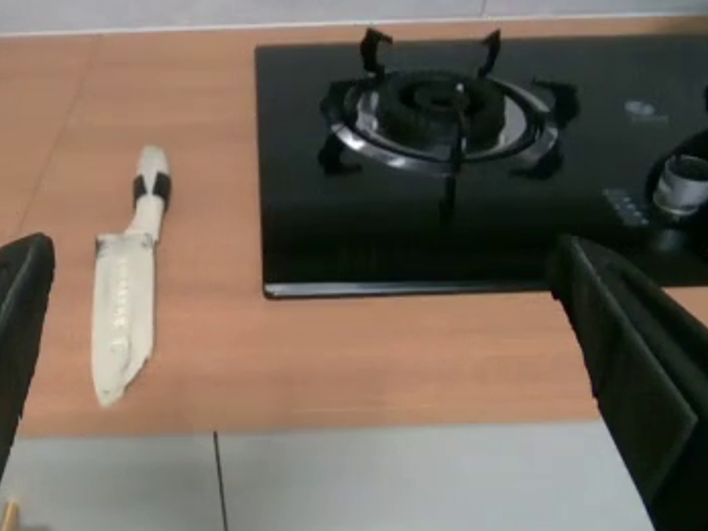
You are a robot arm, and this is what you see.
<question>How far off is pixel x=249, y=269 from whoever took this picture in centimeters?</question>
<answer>It's about 49.6 cm away.</answer>
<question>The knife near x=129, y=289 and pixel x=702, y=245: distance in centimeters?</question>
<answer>That's roughly 43.5 cm.</answer>
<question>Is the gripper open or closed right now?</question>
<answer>The gripper is open, with its two jaws spread wide apart.</answer>
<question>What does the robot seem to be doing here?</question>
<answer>It may be getting ready to pick something up from the kitchen counter, though the exact task isn't clear.</answer>
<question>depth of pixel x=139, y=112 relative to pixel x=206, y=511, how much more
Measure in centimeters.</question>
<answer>Depth difference is 15.8 cm.</answer>
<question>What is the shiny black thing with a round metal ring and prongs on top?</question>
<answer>A gas stove</answer>
